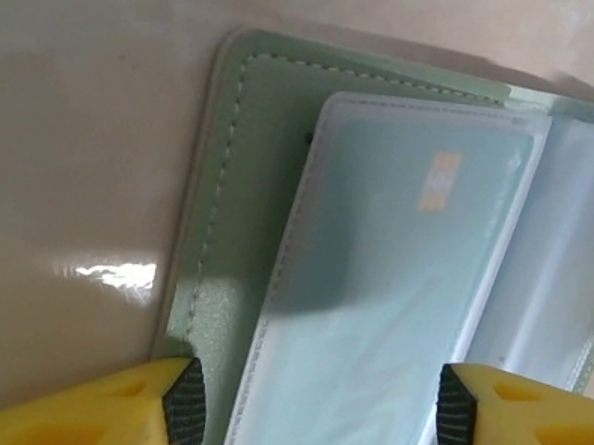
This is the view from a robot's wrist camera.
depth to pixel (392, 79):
3.7 inches.
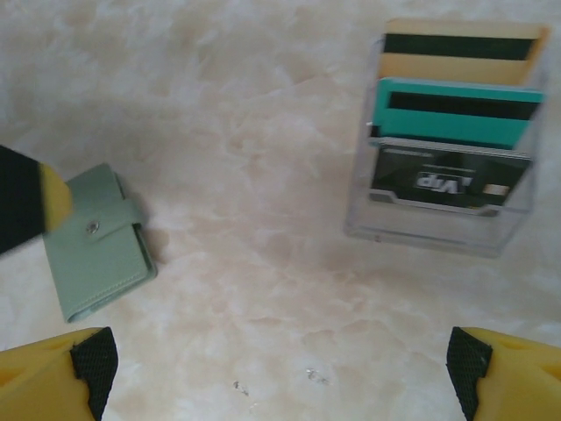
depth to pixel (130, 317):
10.1 inches.
